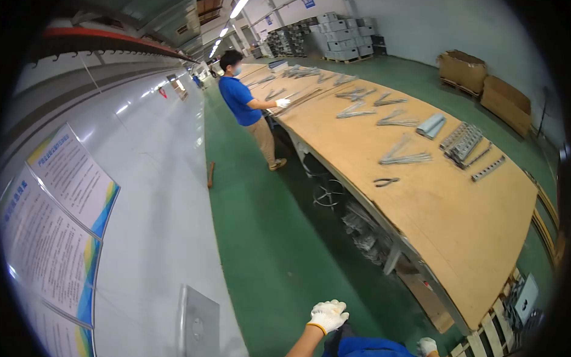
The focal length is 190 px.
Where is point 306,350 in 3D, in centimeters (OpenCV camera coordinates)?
(5.6, 43.7, 32.4)

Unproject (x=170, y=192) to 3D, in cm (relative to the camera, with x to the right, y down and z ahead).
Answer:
(-103.0, 11.3, 144.8)

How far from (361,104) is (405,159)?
66.8cm

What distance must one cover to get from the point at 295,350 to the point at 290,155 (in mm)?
2191

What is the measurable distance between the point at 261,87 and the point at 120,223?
7.784 ft

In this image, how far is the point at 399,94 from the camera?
1231 millimetres

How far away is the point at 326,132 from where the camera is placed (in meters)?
1.297

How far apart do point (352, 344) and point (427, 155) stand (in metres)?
1.000

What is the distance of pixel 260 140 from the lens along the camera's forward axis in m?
1.986

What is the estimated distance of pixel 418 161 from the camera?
0.844m

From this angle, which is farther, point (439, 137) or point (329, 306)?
point (439, 137)

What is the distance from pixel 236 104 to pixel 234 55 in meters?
0.471

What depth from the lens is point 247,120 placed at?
1725mm

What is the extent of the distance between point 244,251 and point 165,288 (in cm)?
91.8

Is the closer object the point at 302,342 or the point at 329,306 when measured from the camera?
the point at 302,342

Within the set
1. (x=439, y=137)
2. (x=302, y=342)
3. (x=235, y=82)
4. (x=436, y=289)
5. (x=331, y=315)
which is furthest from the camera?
(x=235, y=82)

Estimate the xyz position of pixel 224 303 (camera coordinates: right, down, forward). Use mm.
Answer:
(-505, 1014, 1228)

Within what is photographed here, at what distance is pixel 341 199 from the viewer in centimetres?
160.3

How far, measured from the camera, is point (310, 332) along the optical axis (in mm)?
364

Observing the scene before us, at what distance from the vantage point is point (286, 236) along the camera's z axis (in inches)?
64.61

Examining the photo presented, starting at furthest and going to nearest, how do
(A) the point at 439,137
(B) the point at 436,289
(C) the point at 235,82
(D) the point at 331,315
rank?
(C) the point at 235,82
(A) the point at 439,137
(B) the point at 436,289
(D) the point at 331,315

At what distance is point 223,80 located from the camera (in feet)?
4.994

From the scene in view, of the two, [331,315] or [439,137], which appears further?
[439,137]
